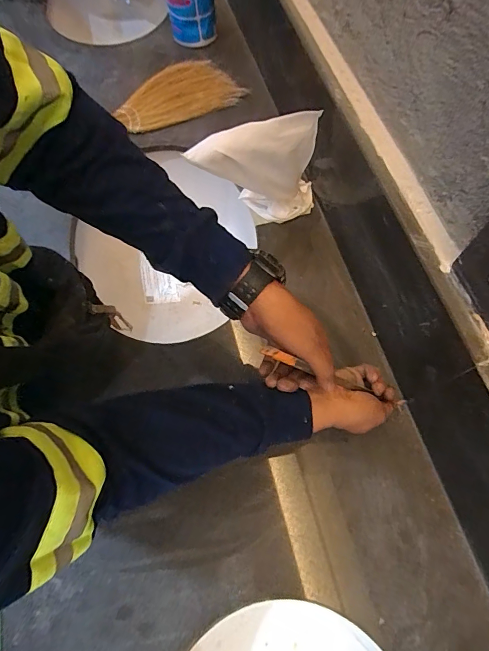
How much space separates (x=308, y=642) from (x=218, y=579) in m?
0.239

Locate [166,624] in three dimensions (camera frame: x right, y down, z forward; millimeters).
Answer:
(-92, 357, 455)

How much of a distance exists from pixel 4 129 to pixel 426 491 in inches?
23.54

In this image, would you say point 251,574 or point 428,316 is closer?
point 428,316

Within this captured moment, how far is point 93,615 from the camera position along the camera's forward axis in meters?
0.457

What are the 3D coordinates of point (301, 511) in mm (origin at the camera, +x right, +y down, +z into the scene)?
(76, 245, 493)

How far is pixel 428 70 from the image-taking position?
369mm

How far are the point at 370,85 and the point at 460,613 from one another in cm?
67.4

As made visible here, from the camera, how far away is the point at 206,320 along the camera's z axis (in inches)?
31.18

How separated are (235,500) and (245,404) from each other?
0.190 m

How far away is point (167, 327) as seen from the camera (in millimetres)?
771

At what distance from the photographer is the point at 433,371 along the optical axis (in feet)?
1.442

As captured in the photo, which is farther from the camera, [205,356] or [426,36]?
[205,356]

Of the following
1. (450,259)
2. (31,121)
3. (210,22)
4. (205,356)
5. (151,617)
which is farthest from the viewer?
(210,22)

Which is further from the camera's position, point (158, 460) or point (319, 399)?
point (319, 399)

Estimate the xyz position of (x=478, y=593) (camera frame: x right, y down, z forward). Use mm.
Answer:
(282, 323, 443)

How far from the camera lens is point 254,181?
0.581 m

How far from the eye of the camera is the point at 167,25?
896 millimetres

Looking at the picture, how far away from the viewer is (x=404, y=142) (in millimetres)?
443

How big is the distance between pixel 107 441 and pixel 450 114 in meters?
0.446

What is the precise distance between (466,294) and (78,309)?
16.66 inches

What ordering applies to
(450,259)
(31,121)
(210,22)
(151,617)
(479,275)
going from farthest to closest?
1. (210,22)
2. (151,617)
3. (450,259)
4. (479,275)
5. (31,121)

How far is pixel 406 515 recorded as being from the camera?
48.2 cm
